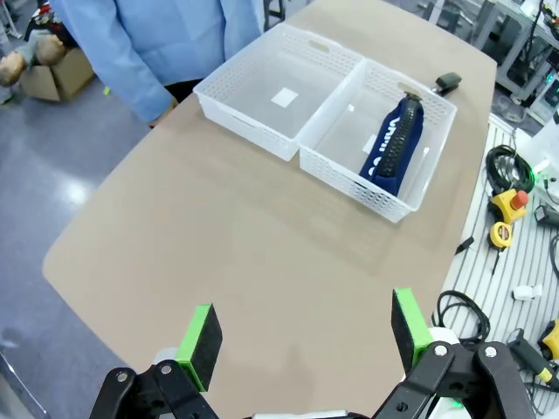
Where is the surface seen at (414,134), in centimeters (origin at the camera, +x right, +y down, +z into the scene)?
(24.9, -15.0, 54.8)

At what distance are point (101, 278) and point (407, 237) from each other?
1.662 ft

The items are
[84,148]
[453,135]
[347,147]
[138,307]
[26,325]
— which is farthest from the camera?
[84,148]

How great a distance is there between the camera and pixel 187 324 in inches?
16.80

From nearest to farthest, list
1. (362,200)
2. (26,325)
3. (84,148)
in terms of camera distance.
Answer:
(362,200) → (26,325) → (84,148)

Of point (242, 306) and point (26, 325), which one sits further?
point (26, 325)

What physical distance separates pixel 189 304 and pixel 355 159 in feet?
1.239

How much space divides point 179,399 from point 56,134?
88.55 inches

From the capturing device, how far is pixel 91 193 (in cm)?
151.2

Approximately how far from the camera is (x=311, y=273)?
47.1 cm

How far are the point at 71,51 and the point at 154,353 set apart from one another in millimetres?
2109

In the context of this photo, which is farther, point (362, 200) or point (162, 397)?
point (362, 200)

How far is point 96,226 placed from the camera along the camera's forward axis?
48.0cm

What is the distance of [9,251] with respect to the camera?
1.334 metres

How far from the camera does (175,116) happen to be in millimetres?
585

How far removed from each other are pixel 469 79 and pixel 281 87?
1.759 ft

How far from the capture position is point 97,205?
49.6 cm

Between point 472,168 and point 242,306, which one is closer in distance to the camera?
point 242,306

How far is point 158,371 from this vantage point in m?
0.091

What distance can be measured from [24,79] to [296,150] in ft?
8.065

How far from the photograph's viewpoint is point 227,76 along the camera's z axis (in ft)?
1.877

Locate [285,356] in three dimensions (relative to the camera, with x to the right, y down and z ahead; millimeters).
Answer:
(4, 200, 417)

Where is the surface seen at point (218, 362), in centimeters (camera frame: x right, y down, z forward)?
(-8.9, 20.8, 40.8)
